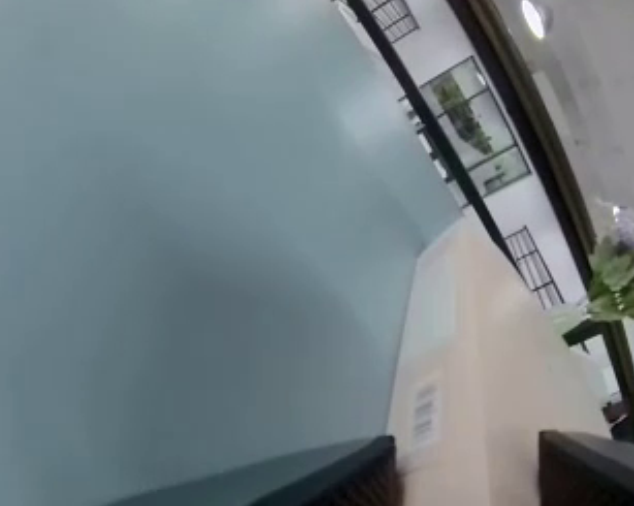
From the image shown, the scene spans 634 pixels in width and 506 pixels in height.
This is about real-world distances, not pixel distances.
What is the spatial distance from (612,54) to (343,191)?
4999 mm

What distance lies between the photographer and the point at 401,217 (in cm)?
28.6

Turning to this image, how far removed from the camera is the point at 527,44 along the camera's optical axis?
430.4 centimetres

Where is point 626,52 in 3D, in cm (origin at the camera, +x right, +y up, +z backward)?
(341.9, 276.1, -221.9)

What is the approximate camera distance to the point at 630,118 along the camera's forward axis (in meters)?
2.691

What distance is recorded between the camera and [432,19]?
501.4cm

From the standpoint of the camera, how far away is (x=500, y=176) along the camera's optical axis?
17.806 feet

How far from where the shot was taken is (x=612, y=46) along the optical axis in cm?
241.5

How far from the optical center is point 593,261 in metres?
0.374

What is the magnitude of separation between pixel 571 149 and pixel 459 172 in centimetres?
607.4

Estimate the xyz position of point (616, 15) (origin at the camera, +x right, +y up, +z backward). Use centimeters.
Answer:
(308.3, 310.8, -207.0)

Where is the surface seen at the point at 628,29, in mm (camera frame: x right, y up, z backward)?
(3207, 2903, -2003)

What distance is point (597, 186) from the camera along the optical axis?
4.155m

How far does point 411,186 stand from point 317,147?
0.594 feet

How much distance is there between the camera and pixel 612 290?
0.326 metres

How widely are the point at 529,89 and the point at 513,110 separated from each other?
0.182ft
